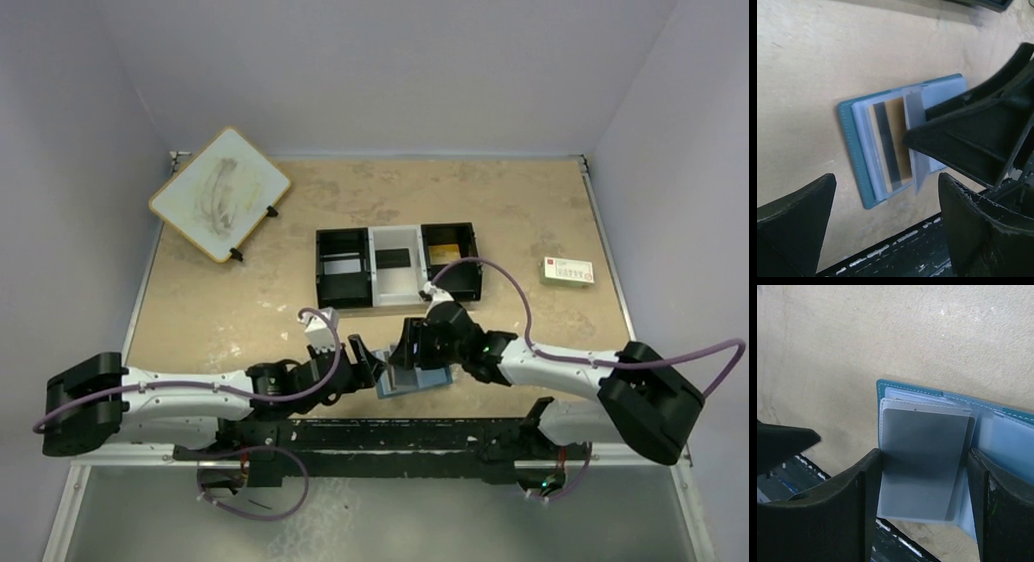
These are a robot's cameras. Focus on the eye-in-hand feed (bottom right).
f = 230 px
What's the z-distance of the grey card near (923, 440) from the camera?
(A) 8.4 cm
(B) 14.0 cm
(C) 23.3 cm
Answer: (B)
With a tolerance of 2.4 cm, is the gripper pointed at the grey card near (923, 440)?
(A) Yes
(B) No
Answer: (A)
